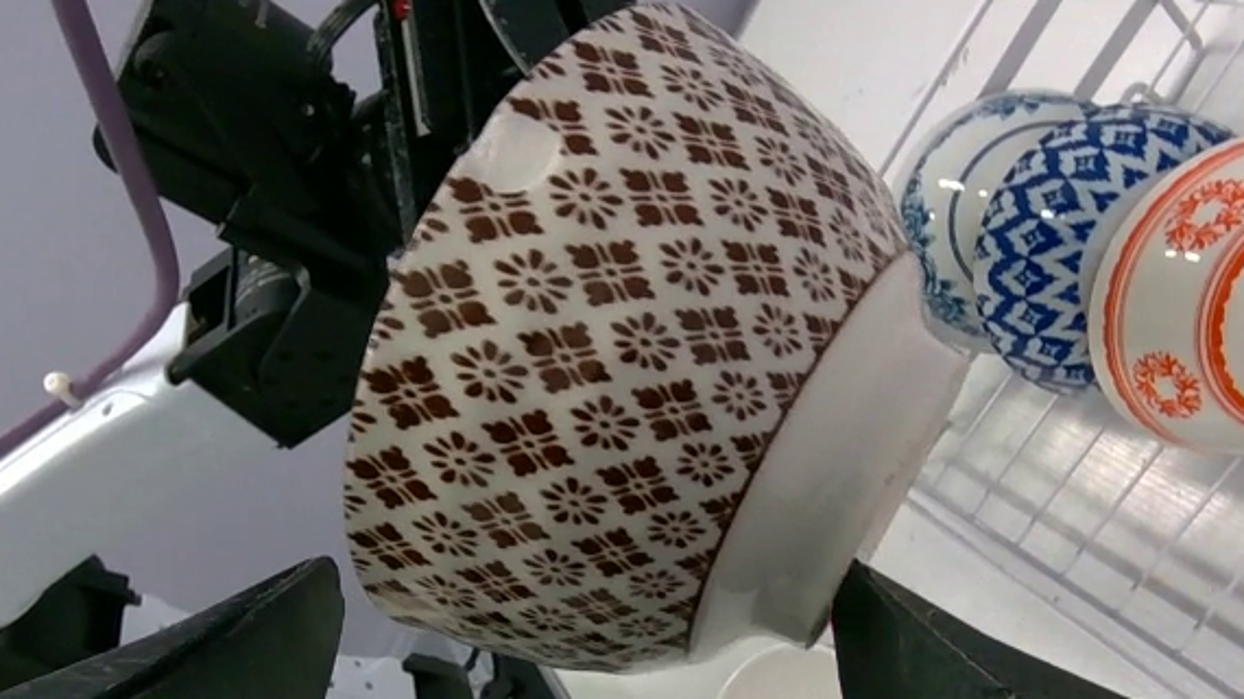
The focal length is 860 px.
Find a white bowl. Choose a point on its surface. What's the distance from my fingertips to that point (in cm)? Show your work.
Where the fingertips would meet: pixel (582, 580), depth ~ 14.9 cm
White bowl: pixel (1194, 298), depth ~ 27.4 cm
Forward = object depth - fingertip depth = 27.4 - 14.9 = 12.5 cm
Right of the fingertips ~ 19.3 cm
Down from the fingertips ~ -7.5 cm
Total distance = sqrt(forward**2 + right**2 + down**2) = sqrt(12.5**2 + 19.3**2 + (-7.5)**2) = 24.2 cm
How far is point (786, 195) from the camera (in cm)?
10.5
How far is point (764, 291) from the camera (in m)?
0.101
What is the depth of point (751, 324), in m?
0.100
